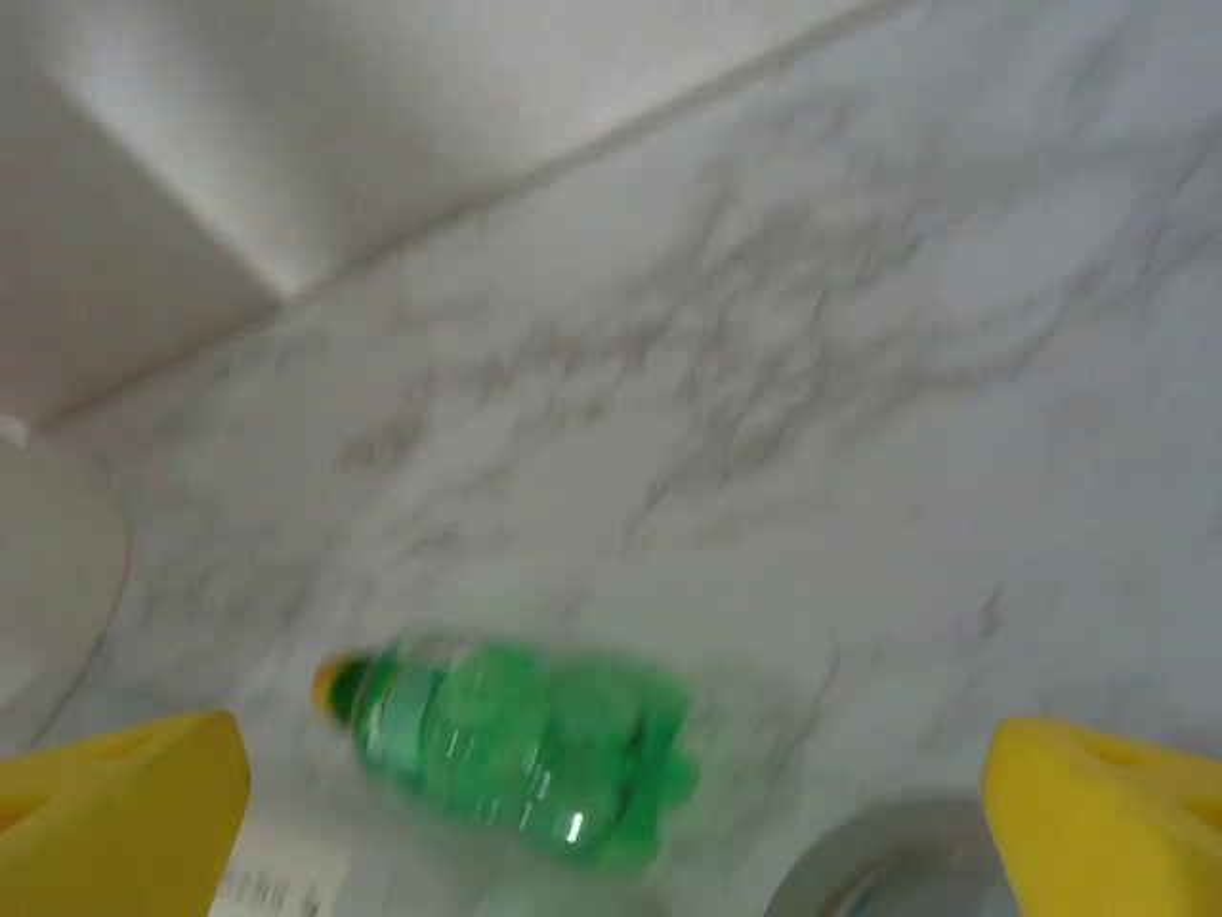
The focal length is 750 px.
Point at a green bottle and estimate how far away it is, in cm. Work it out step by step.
Pixel: (531, 740)
Edges: (481, 821), (529, 644)
Size in pixels = √((529 − 481)² + (821 − 644)²) = 183 px
Real size ≈ 5.4 cm
Distance from the camera = focal length × real size / size in pixels = 750 × 5.4 / 183 = 22.1 cm
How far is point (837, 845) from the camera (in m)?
0.18
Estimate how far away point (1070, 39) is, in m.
0.35
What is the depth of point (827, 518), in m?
0.28
